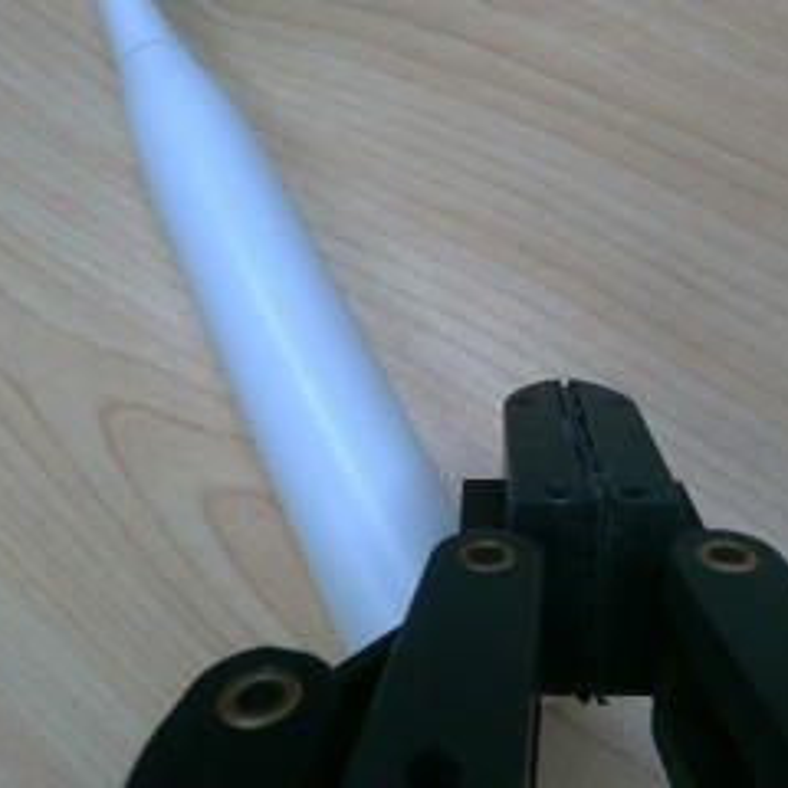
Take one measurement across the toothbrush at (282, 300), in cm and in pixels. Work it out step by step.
Physical span ≈ 2.5 cm
Opposite edges: (207, 334), (330, 280)
Apparent span = √((330 - 207)² + (334 - 280)²) = 134 px
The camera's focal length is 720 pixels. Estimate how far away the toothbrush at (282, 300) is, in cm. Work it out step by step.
Distance = focal length × physical span / apparent span = 720 × 2.5 / 134 = 13.4 cm
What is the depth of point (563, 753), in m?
0.116
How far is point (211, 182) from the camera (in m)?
0.140
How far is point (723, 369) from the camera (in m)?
0.140
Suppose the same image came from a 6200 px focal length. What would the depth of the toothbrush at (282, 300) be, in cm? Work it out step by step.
Distance = focal length × physical span / apparent span = 6200 × 2.5 / 134 = 115.7 cm
